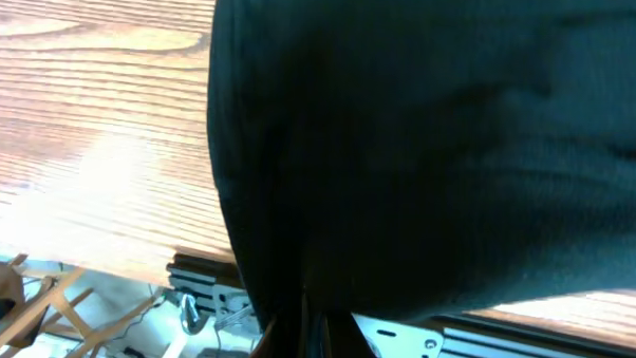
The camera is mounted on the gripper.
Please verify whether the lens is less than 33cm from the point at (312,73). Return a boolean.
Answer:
True
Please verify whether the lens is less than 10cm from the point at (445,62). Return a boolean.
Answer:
False
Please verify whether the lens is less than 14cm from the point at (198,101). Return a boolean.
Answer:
False
